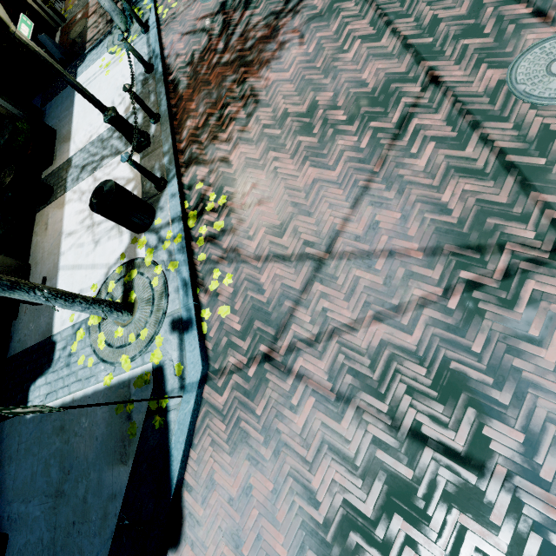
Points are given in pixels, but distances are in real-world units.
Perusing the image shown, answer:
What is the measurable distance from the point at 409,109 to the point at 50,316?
7388 mm

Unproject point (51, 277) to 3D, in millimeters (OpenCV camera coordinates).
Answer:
(-4961, -10, 6094)

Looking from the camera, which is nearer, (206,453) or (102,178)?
(206,453)

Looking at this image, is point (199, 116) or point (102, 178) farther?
point (102, 178)

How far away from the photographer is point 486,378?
2643 mm

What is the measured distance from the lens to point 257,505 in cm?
314

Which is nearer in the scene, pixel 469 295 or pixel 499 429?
pixel 499 429

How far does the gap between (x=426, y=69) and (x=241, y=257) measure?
3.76 metres

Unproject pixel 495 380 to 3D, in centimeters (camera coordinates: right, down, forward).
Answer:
(205, 97, 261)

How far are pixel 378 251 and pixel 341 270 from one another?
19.6 inches

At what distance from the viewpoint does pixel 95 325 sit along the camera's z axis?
4.98m

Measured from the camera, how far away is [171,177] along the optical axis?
5.36 meters

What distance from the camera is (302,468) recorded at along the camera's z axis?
10.0 ft

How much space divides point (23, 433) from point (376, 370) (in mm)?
6180

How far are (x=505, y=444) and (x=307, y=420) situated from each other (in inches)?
72.2

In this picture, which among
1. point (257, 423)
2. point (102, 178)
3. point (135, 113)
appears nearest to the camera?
point (257, 423)

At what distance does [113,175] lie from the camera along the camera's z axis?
20.7 feet

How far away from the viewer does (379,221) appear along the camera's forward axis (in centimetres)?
354

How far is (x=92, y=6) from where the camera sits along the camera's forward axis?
10820 mm

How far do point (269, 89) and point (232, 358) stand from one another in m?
4.86

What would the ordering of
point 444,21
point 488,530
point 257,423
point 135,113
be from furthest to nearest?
point 135,113 → point 444,21 → point 257,423 → point 488,530

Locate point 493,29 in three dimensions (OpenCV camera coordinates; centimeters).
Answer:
(286, -331, 369)

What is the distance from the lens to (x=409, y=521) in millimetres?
2566
